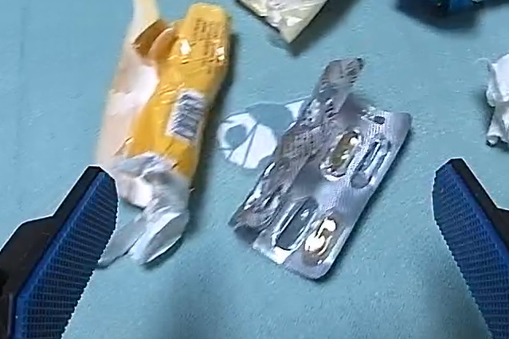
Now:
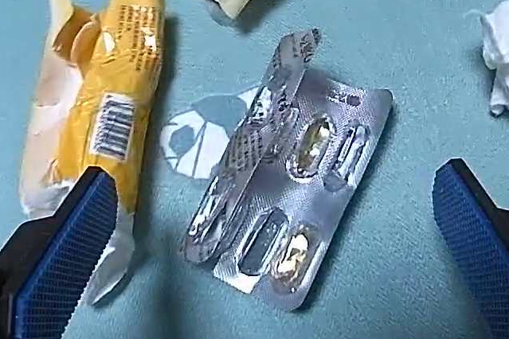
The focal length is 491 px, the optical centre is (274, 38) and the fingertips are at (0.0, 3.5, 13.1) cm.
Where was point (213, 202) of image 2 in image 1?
[266, 184]
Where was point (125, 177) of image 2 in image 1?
[190, 159]
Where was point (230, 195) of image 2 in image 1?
[284, 178]
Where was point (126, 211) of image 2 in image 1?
[187, 188]
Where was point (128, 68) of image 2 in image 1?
[201, 71]
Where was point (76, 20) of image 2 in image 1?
[159, 25]
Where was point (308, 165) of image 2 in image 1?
[338, 166]
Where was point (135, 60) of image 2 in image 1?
[206, 65]
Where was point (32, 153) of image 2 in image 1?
[108, 131]
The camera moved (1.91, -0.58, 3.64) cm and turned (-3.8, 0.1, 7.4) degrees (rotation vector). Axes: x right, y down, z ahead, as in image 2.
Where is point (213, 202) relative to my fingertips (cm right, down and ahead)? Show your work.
In image 1: (266, 184)
Lens distortion: small
Without the rotation = (266, 184) rotated by (3.8, -0.1, -7.4) degrees = (282, 149)
Parallax in x = 282 - 213 = 69 px
Pixels from centre = 282 - 274 = 8 px
Depth = (focal length * move right - pixels from centre * move ahead) / parallax = (491 * 1.91 - 8 * 3.64) / 69 = (937.81 - 29.12) / 69 = 908.69 / 69 = 13.2 cm
Right of the camera ≈ -1.7 cm
Down from the camera ≈ 4.6 cm
From the fingertips = (right, down, depth) - fingertips = (-1.7, 4.6, 13.2) - (0.0, 3.5, 13.1) = (-1.7, 1.1, 0.1) cm
If I closed now, would that point be between the fingertips? maybe
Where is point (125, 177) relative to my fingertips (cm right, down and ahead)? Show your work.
In image 1: (190, 159)
Lens distortion: too large to triangulate
Estimated depth ≈ 13.4 cm
Right of the camera ≈ -4.3 cm
Down from the camera ≈ 4.1 cm
From the fingertips = (right, down, depth) - fingertips = (-4.3, 4.1, 13.4) - (0.0, 3.5, 13.1) = (-4.3, 0.6, 0.3) cm
If I closed now, would that point be between the fingertips? maybe
